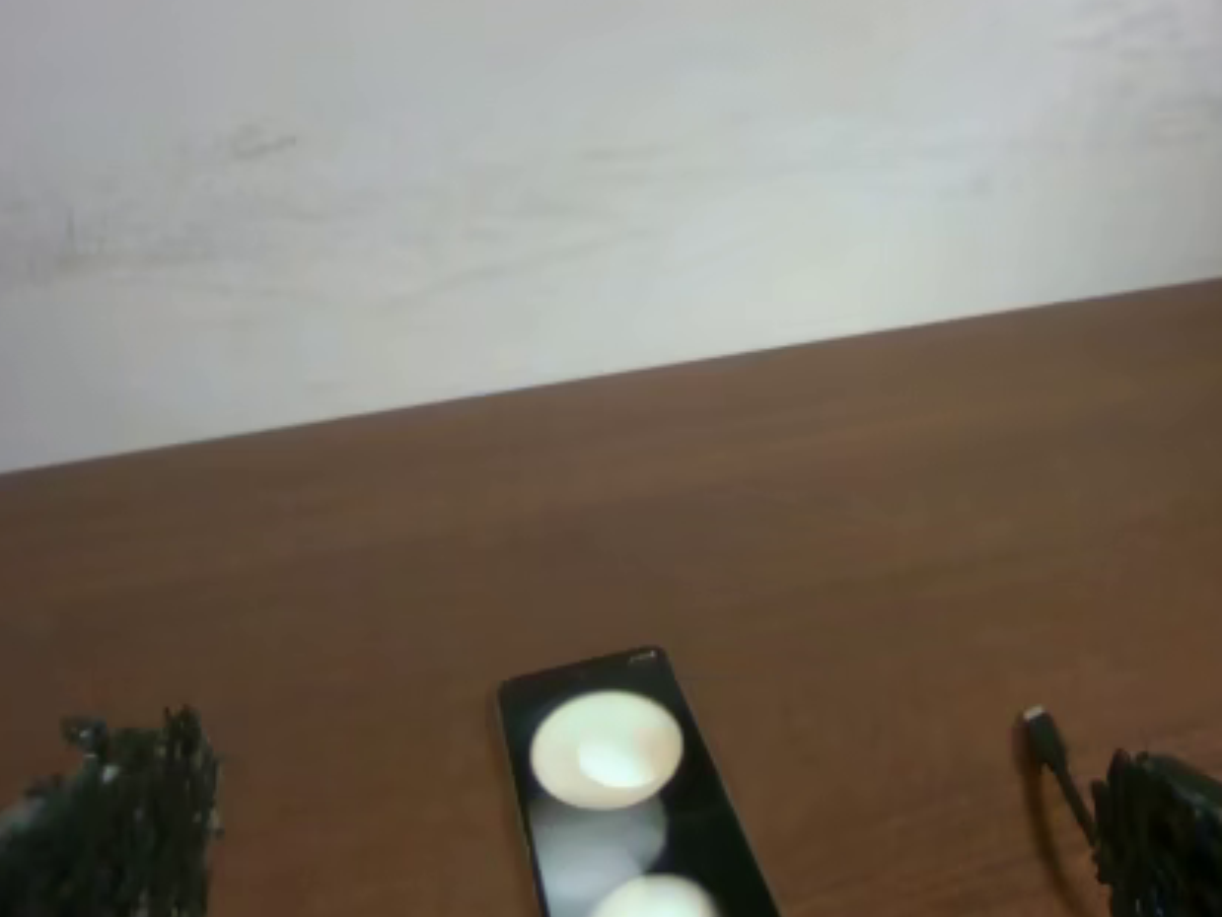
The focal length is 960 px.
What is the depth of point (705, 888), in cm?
31.0
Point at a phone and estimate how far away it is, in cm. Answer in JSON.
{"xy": [652, 885], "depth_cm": 31.1}
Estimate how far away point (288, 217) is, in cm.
55.4
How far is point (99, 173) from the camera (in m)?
0.52
